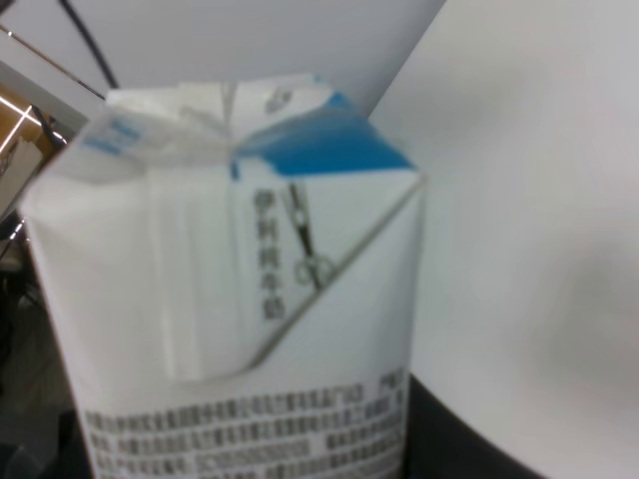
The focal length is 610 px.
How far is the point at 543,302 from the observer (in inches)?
17.60

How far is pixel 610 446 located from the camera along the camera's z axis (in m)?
0.367

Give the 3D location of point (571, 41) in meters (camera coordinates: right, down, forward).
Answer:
(0.223, -0.191, 0.559)

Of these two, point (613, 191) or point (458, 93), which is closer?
point (613, 191)

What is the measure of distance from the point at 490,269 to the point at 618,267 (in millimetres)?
102

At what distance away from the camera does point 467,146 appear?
594 millimetres

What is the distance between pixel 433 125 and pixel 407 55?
0.610ft

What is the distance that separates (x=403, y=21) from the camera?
30.25 inches

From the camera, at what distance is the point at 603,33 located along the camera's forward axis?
0.536 metres

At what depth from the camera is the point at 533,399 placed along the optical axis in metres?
0.416

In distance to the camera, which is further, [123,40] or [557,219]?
[123,40]

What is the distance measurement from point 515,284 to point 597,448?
139mm

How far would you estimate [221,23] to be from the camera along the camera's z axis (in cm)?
68.2

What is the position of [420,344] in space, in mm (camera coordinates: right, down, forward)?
(80, 78, 515)

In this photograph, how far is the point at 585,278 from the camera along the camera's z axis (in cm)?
43.2

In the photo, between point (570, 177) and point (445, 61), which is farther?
point (445, 61)

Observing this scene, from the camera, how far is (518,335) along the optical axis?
44.8cm

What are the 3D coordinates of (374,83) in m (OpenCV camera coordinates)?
(0.063, -0.216, 0.784)

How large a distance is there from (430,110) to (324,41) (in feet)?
0.545

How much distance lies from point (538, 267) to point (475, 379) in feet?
0.317

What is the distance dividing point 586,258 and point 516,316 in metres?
0.064

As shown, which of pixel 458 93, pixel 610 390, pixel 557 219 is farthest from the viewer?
pixel 458 93

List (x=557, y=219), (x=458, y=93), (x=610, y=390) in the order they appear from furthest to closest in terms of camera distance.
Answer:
(x=458, y=93)
(x=557, y=219)
(x=610, y=390)
